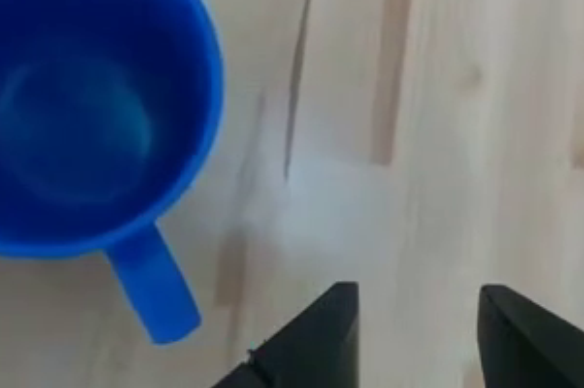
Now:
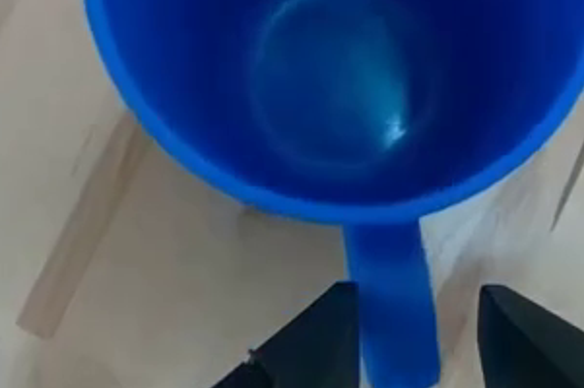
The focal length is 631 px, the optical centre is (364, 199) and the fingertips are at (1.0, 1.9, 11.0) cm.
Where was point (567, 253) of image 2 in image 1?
[305, 205]
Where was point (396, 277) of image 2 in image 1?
[153, 269]
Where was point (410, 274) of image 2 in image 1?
[161, 262]
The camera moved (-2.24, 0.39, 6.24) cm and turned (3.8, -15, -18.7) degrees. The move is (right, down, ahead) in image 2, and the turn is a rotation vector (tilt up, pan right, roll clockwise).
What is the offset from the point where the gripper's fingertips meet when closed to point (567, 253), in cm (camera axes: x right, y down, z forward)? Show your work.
In image 1: (305, 205)
Lens distortion: small
Corrected for the turn = (305, 205) rotated by (-3.8, 15, 18.7) degrees = (463, 254)
Parallax in x = 463 - 567 = -104 px
Pixels from centre = 463 - 364 = 99 px
Depth = (focal length · move right - pixels from centre · move ahead) / parallax = (631 · (-2.24) - 99 · 6.24) / (-104) = (-1413.44 - 617.76) / (-104) = -2031.2 / (-104) = 19.5 cm
Right of the camera = (x - centre x) · depth / focal length = (567 - 364) · 19.5 / 631 = 6.3 cm
Down from the camera = (y - centre y) · depth / focal length = (253 - 199) · 19.5 / 631 = 1.7 cm
From the fingertips = (right, down, depth) - fingertips = (6.3, 1.7, 19.5) - (1.0, 1.9, 11.0) = (5.3, -0.2, 8.5) cm
Would the fingertips close on that exact spot? no
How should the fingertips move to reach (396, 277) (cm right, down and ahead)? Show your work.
In image 1: (153, 269)
Lens distortion: small
Corrected for the turn = (153, 269) rotated by (-3.8, 15, 18.7) degrees = (305, 264)
Parallax in x = 305 - 396 = -91 px
Pixels from centre = 305 - 364 = -59 px
Depth = (focal length · move right - pixels from centre · move ahead) / parallax = (631 · (-2.24) - (-59) · 6.24) / (-91) = (-1413.44 - (-368.16)) / (-91) = -1045.28 / (-91) = 11.5 cm
Right of the camera = (x - centre x) · depth / focal length = (396 - 364) · 11.5 / 631 = 0.6 cm
Down from the camera = (y - centre y) · depth / focal length = (277 - 199) · 11.5 / 631 = 1.4 cm
From the fingertips = (right, down, depth) - fingertips = (0.6, 1.4, 11.5) - (1.0, 1.9, 11.0) = (-0.4, -0.5, 0.5) cm
Would the fingertips close on that exact spot? maybe
